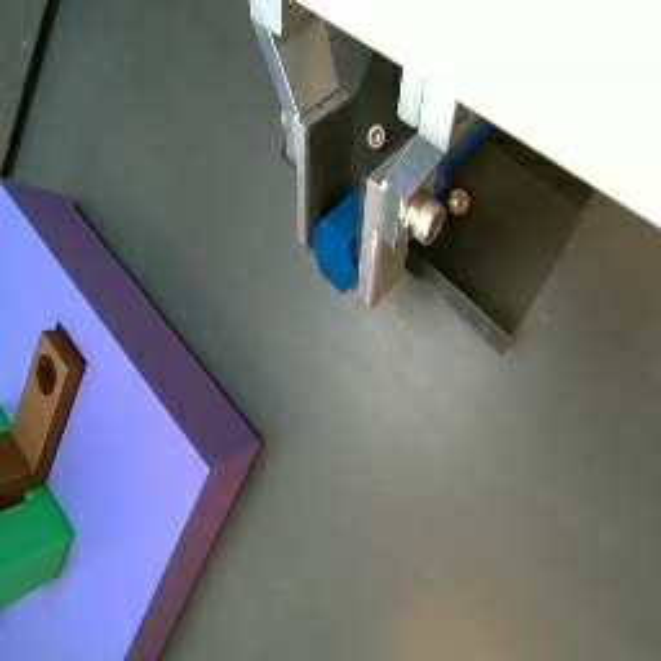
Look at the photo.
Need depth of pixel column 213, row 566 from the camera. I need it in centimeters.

About 27.7 cm

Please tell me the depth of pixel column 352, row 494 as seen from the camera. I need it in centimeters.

About 23.5 cm

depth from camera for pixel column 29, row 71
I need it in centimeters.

About 33.8 cm

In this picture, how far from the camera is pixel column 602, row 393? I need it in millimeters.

About 184 mm

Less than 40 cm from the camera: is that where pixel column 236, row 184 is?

Yes

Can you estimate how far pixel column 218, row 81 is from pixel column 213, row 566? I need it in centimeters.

About 24.6 cm

